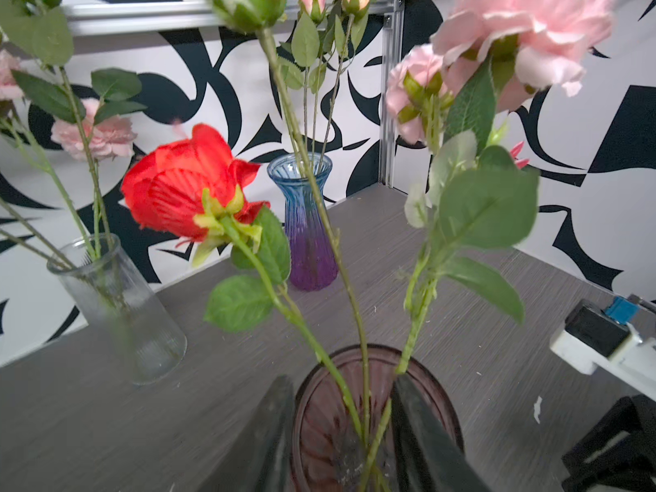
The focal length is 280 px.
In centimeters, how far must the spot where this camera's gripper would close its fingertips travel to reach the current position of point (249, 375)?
36.0

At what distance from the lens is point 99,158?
0.332 metres

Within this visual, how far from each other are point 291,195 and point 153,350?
28.4cm

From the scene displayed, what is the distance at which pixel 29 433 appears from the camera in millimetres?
385

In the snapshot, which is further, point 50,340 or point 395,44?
point 395,44

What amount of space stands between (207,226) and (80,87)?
1.409ft

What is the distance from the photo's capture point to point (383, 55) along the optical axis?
2.270ft

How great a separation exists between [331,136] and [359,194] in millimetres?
176

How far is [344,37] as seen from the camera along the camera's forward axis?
40.1 centimetres

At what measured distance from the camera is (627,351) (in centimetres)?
19.9

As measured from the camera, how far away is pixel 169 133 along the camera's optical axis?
1.626 feet

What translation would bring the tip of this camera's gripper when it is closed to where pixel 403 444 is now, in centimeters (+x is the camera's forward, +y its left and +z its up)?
(-1.4, -1.9, -0.7)

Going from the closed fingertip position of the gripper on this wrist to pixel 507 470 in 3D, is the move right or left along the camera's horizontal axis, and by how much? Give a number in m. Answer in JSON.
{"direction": "right", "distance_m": 0.197}

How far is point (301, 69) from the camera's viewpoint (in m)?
0.443

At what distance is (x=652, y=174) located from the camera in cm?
41.1

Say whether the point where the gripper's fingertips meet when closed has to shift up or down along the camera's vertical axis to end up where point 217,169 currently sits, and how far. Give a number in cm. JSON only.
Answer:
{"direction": "up", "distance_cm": 9.0}

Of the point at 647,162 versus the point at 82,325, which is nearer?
the point at 647,162

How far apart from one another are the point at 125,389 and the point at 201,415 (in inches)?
5.15

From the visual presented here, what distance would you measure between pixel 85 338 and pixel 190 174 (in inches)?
20.22

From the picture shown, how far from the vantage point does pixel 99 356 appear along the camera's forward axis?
1.518 ft

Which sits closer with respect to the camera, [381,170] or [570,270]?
[570,270]

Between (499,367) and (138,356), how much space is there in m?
0.508

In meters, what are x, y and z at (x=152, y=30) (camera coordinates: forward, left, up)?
(0.399, 0.254, 0.293)

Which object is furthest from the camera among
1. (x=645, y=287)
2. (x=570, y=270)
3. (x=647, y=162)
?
(x=570, y=270)

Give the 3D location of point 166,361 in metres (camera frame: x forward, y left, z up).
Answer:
(0.422, 0.237, -0.158)

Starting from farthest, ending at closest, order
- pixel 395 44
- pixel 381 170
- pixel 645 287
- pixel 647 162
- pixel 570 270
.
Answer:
pixel 381 170, pixel 395 44, pixel 570 270, pixel 645 287, pixel 647 162

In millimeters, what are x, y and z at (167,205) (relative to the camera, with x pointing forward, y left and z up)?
(158, 90, 22)
